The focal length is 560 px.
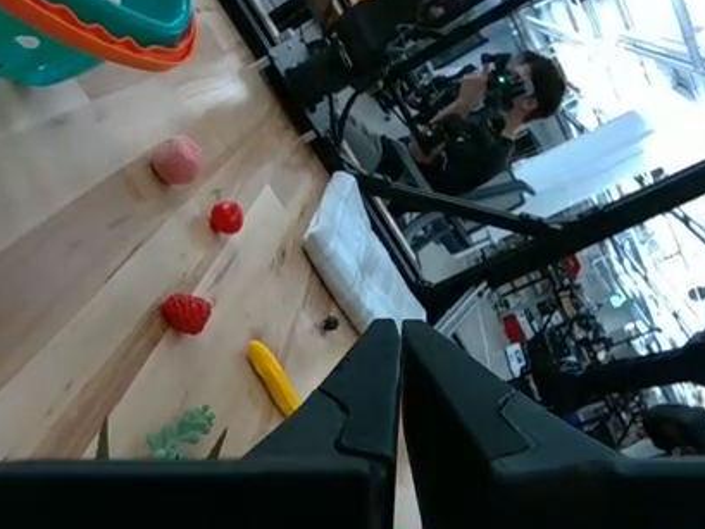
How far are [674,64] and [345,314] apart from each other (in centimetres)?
466.2

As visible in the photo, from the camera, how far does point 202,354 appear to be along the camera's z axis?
35.2 cm

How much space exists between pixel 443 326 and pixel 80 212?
569 millimetres

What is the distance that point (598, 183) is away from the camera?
4.186m

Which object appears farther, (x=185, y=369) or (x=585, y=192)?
(x=585, y=192)

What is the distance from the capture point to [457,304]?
816mm

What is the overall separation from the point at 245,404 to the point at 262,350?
0.133 ft

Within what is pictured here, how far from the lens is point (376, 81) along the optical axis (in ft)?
2.395

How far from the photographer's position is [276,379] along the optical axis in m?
0.392

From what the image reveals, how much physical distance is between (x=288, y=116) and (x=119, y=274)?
1.480 ft

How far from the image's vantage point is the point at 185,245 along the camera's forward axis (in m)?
0.386

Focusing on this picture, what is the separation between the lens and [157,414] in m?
0.298

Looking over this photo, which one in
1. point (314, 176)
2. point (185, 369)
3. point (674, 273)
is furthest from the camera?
point (674, 273)

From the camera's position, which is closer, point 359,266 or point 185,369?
point 185,369

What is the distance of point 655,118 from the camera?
13.922ft

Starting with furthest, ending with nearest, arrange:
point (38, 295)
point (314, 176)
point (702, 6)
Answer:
point (702, 6) → point (314, 176) → point (38, 295)

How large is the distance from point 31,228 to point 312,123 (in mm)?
495

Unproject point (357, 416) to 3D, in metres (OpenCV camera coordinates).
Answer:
(0.001, 0.018, 0.066)

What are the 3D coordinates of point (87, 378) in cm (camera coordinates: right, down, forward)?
(-12.7, 5.4, 26.8)

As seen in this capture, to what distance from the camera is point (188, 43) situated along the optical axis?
0.312 m

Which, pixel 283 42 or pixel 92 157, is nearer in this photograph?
pixel 92 157

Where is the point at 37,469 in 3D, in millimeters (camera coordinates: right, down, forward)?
(-19, 12, 34)

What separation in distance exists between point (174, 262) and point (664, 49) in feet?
16.200
